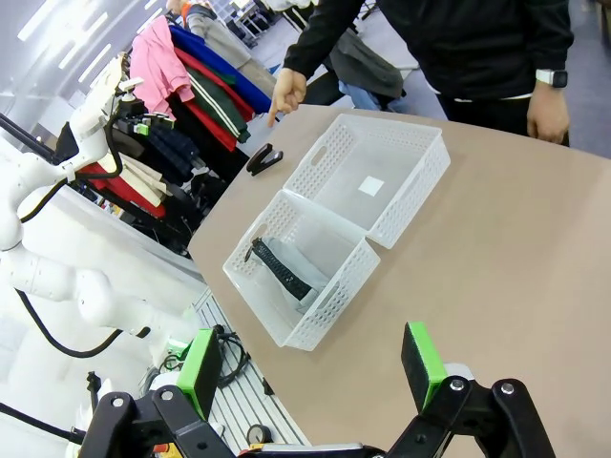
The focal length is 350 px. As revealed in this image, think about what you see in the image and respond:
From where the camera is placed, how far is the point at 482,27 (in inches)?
18.39

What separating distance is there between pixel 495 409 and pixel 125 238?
2.17 meters

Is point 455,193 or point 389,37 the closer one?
point 455,193

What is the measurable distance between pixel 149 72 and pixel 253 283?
5.006 feet

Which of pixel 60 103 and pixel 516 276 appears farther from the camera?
pixel 60 103

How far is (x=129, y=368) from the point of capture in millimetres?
1924

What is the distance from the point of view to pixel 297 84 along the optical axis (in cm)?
71.4

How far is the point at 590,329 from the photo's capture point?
11.53 inches

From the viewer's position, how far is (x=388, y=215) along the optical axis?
51.3 cm

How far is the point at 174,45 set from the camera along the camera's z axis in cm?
163.8

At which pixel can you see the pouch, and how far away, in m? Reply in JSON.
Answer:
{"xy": [282, 266], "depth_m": 0.559}

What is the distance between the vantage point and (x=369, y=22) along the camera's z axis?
3.35 m

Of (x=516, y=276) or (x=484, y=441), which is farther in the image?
(x=516, y=276)

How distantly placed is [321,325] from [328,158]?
379 mm

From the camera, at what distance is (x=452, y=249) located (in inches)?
18.87

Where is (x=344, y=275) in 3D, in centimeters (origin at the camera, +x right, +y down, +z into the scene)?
(5.7, 6.0, 51.8)

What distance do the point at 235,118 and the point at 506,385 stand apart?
6.679 ft

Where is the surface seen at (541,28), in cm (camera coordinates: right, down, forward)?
(38.4, -33.8, 39.5)
